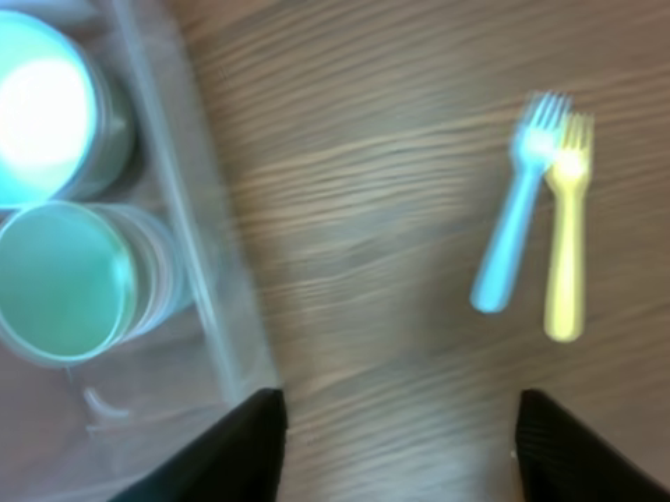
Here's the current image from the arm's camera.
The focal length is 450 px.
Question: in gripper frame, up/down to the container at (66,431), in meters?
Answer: down 0.210m

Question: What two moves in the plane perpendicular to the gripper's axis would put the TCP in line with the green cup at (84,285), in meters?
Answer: left 0.155m, down 0.039m

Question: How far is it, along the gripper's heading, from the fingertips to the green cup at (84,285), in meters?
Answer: approximately 0.124m

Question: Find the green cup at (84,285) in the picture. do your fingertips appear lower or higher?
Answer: lower

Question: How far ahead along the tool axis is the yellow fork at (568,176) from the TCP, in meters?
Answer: approximately 0.245m

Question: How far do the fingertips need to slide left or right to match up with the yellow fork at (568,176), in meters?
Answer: right 0.125m

